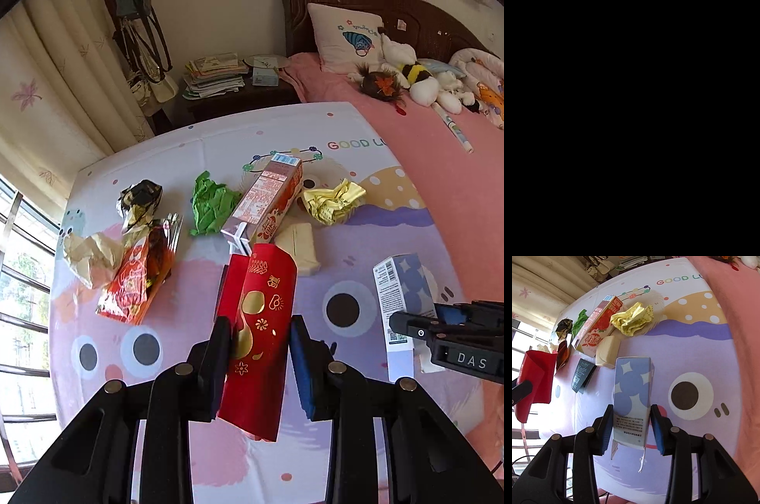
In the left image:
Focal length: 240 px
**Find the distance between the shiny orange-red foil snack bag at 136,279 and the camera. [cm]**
26.9cm

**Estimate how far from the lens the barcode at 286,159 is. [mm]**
290mm

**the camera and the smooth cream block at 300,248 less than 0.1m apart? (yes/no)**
no

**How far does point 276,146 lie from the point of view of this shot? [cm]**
37.8cm

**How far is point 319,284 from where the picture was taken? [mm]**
269mm

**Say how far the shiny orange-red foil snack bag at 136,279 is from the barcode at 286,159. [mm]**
240mm

